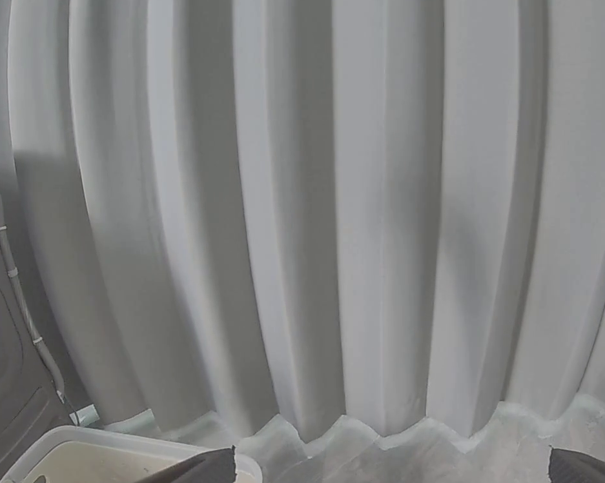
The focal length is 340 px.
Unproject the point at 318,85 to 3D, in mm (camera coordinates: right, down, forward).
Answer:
(21, -283, 595)

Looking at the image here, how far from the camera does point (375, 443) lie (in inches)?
28.76

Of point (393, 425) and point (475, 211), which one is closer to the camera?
point (475, 211)

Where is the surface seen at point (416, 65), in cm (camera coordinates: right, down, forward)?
(18.2, -30.9, 52.9)

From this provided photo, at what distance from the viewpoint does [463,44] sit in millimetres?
516

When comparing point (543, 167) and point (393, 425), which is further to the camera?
point (393, 425)

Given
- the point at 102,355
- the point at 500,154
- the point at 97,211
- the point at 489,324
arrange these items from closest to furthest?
the point at 500,154, the point at 489,324, the point at 97,211, the point at 102,355

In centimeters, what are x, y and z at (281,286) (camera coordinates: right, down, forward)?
(-4.0, 8.4, 64.3)

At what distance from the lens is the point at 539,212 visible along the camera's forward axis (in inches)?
23.30

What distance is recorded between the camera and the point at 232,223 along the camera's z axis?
693mm

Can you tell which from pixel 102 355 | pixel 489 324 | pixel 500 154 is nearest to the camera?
pixel 500 154

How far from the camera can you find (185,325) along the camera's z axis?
2.642ft

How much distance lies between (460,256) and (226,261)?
0.467 meters

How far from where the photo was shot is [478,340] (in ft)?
1.978

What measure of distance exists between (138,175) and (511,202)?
0.744 metres

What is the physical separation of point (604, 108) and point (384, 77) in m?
0.422

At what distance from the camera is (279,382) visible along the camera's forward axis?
0.767 m

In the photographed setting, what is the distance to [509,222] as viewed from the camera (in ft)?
1.712

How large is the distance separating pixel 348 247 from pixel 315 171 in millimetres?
163

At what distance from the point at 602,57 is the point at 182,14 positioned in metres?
0.765

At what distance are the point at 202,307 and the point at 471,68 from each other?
69.0 cm

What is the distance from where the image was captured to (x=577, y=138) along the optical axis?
1.662ft

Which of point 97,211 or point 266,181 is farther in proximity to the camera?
point 97,211
